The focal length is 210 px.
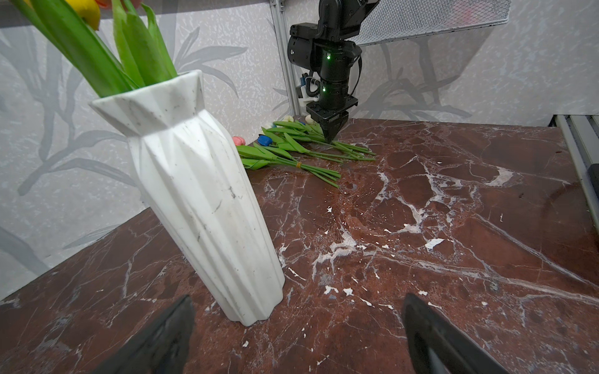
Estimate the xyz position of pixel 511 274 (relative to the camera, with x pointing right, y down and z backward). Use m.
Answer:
(0.239, 0.093, -0.235)

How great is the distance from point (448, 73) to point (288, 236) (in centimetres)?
57.3

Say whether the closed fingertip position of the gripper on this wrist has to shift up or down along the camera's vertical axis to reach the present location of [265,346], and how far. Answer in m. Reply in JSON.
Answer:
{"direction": "down", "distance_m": 0.111}

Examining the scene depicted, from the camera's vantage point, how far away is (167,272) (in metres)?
0.333

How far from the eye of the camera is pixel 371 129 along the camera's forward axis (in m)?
0.605

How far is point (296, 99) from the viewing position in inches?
33.58

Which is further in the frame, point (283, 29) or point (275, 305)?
point (283, 29)

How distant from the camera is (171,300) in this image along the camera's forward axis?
29.1 cm

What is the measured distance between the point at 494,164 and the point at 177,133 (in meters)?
0.506

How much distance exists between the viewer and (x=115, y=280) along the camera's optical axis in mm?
341

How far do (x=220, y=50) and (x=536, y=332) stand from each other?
2.574 feet

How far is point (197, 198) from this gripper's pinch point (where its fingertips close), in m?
0.106

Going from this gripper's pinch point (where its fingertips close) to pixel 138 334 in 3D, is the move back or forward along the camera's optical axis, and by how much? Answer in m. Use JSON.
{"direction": "back", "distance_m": 0.024}

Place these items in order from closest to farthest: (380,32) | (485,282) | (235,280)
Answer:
(235,280) → (485,282) → (380,32)

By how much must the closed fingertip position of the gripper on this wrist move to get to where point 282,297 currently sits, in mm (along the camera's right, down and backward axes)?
(-19, 79, -168)

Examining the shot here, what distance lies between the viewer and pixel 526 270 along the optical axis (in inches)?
9.25

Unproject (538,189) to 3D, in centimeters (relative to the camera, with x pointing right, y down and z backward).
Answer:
(36.7, 0.4, -32.0)

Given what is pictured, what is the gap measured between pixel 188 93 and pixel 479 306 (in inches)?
12.70

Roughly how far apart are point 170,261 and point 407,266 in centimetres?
36.4

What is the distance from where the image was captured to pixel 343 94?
1.386 feet

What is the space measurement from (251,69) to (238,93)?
0.092 m

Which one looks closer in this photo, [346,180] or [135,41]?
[135,41]

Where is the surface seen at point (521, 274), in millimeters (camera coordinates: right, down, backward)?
(248, 92, -233)

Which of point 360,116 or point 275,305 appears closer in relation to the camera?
point 275,305

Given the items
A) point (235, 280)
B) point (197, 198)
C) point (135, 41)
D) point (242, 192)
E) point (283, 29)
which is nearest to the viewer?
point (135, 41)

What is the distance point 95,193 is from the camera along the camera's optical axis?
0.457 meters

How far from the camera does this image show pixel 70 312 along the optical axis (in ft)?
1.014
